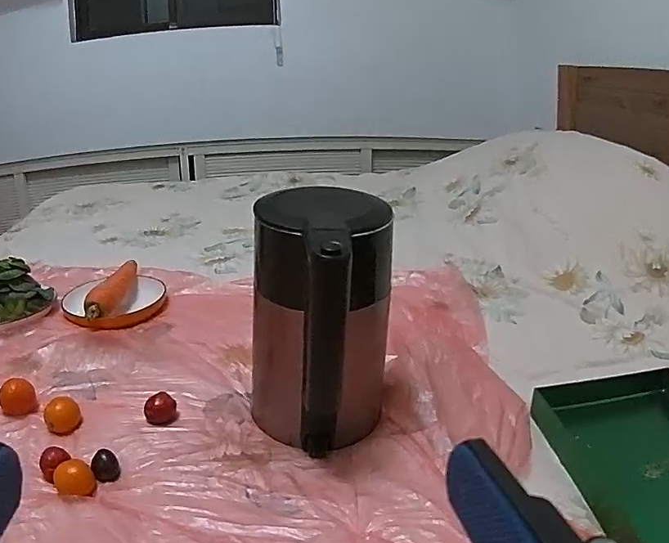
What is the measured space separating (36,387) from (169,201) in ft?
3.133

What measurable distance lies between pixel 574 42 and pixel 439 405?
74.16 inches

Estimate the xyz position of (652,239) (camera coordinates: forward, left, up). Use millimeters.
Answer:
(851, -637, 70)

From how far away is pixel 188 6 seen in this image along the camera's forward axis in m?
1.998

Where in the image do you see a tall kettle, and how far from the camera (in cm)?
(323, 321), 38.0 cm

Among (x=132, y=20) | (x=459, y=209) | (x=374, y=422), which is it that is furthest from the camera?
(x=132, y=20)

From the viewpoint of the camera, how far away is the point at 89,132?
2012 mm

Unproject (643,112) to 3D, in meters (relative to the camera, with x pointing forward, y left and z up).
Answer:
(1.400, -1.062, 0.529)

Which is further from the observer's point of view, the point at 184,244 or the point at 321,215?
the point at 184,244

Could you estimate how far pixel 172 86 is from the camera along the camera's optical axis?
2029 millimetres

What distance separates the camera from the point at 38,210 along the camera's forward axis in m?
1.379

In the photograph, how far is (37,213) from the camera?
1.353 metres

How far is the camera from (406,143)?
2314mm

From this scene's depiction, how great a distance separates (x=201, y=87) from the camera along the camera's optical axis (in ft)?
6.749

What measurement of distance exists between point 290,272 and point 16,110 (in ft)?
7.063

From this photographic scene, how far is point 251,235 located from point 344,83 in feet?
4.351

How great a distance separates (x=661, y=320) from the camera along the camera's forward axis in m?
0.709

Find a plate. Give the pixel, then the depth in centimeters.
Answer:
(145, 299), 75.6 centimeters

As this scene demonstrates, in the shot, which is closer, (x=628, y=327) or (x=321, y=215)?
(x=321, y=215)

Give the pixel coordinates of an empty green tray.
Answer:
[658,468]
